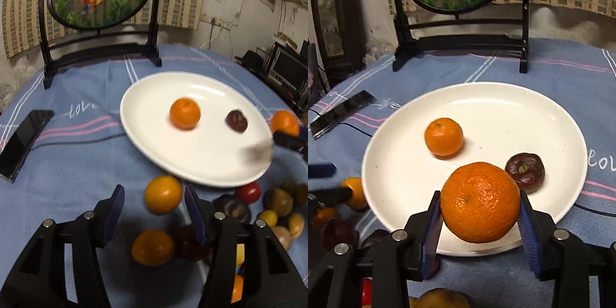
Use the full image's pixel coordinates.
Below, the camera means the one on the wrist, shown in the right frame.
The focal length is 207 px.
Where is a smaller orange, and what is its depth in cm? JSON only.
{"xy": [444, 137], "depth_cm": 22.6}
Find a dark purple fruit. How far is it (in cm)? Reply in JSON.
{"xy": [525, 172], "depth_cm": 19.5}
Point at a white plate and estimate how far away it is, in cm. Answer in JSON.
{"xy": [404, 160], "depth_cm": 24.6}
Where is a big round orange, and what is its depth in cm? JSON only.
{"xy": [480, 201], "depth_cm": 9.3}
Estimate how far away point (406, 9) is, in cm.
101.1
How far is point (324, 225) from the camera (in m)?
0.153
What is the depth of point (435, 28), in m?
1.134
